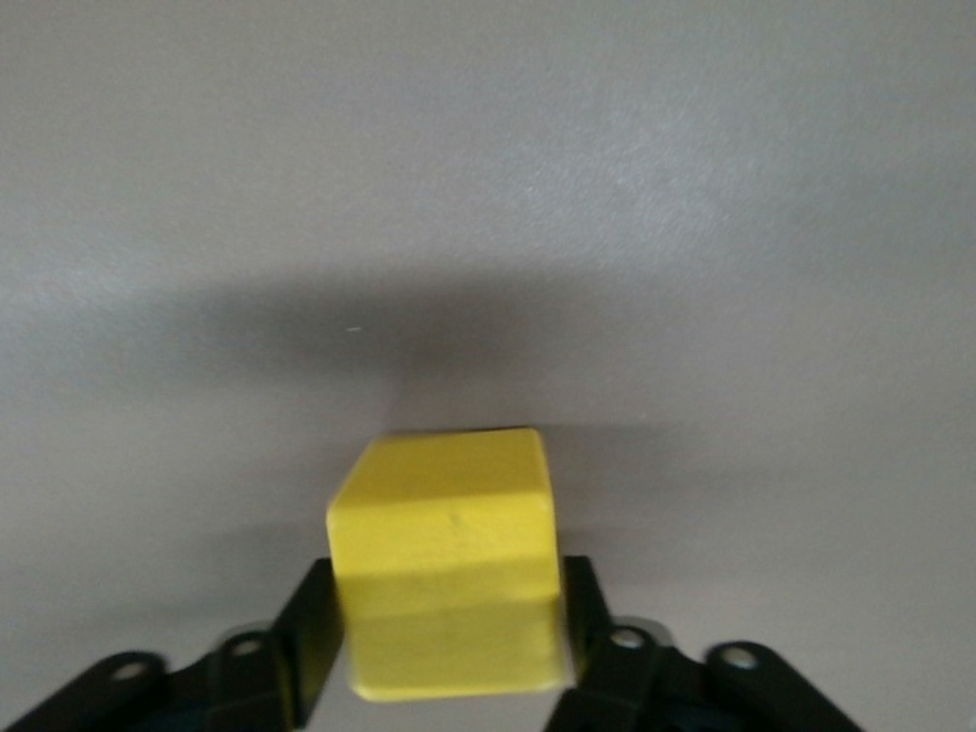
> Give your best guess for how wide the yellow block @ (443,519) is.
5 centimeters
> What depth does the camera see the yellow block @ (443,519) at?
13 centimeters
